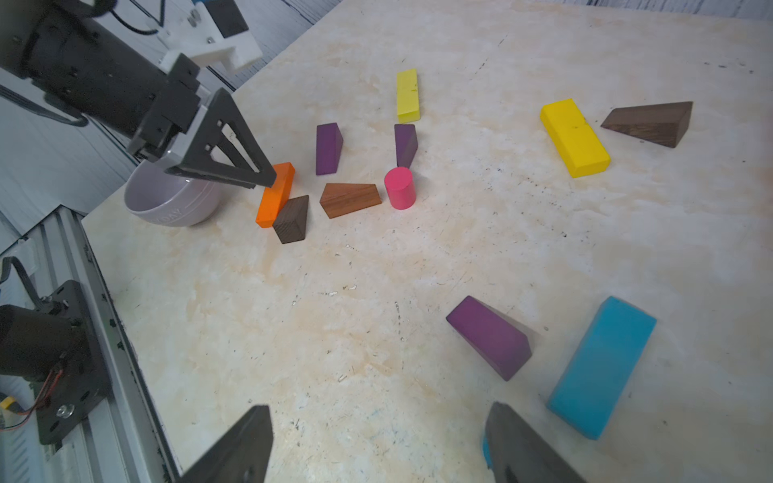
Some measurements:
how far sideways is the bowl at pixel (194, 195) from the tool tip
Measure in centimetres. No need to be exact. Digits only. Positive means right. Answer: -22
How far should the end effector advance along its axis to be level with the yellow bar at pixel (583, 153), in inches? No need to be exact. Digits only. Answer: 8
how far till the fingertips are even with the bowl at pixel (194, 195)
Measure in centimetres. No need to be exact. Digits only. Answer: 25
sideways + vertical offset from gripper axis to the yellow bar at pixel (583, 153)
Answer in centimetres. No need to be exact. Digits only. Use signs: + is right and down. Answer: 19, -6
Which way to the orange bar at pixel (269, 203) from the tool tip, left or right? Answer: left
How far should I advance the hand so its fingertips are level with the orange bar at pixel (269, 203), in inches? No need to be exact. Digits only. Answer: 10
